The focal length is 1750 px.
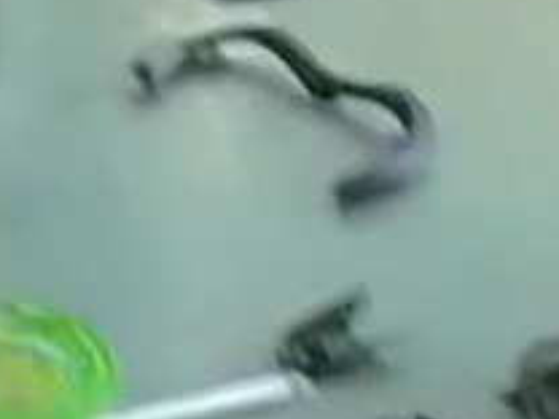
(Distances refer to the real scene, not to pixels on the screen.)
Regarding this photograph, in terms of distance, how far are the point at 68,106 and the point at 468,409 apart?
337 millimetres

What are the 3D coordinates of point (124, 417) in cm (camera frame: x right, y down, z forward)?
(-6.8, 9.2, 77.2)

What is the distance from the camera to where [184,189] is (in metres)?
0.954

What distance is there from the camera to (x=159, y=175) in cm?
96.6

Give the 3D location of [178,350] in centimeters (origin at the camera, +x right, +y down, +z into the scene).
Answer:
(-4.7, 6.6, 82.6)

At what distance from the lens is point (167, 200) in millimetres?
947

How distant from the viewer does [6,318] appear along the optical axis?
61.9 cm

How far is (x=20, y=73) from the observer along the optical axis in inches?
40.47

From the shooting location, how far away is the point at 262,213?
0.923 meters

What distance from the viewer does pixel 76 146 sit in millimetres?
999

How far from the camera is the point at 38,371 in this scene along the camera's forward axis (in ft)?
1.958

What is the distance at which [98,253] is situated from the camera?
92.7cm

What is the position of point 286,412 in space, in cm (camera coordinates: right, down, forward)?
(0.3, 9.2, 79.0)
